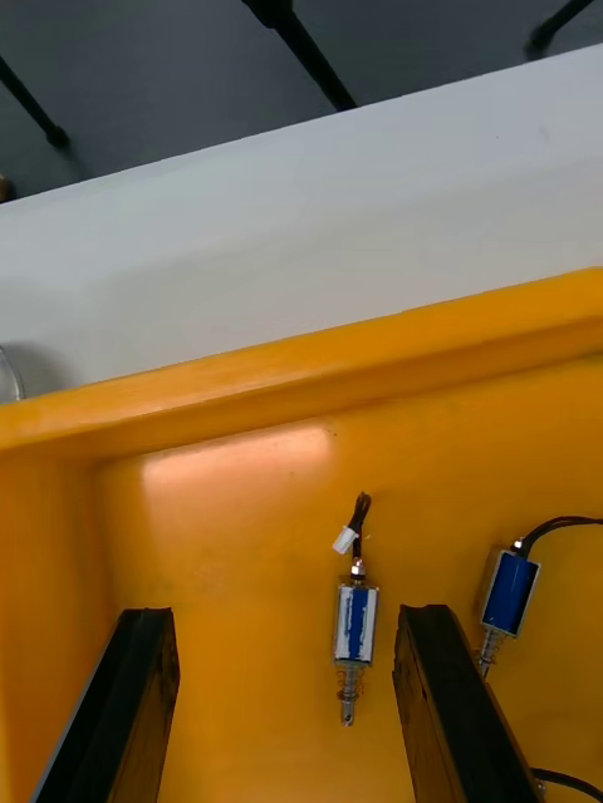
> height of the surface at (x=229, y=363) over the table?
approx. 2.7 inches
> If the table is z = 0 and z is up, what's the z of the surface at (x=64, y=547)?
approx. 1.0 inches
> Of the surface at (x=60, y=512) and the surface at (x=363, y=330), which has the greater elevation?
the surface at (x=363, y=330)
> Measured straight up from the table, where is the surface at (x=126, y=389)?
approx. 2.7 inches
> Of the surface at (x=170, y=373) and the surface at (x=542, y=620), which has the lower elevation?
the surface at (x=542, y=620)
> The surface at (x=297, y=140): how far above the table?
approx. 0.0 inches
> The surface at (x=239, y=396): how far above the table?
approx. 2.6 inches
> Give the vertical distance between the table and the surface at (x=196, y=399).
approx. 2.7 inches
